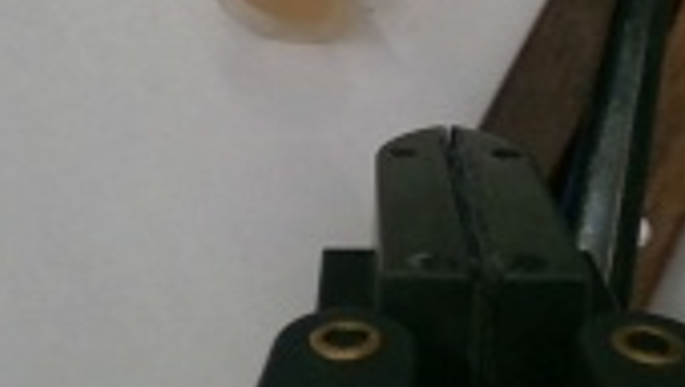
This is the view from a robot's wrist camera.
Is pixel column 473, row 344 farther from the camera than pixel column 82, row 50, or is it the other way around? Format: JSON
Answer:
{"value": "pixel column 82, row 50"}
I'd like the distance from the camera to pixel column 215, row 316. [metres] Format: JSON
Answer:
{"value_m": 0.129}
How far off is pixel column 70, row 368 from whoever took this picture? [metres] Format: JSON
Answer:
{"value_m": 0.129}
How far back from the lens is pixel column 22, row 284? [metres] Format: JSON
Answer:
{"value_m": 0.134}
From this vantage point, how far off is pixel column 533, row 114? [metres] Format: JSON
Answer:
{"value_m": 0.121}
How far away does pixel column 598, row 203 sit from the point where this was shot? [metres] Format: JSON
Answer:
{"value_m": 0.107}
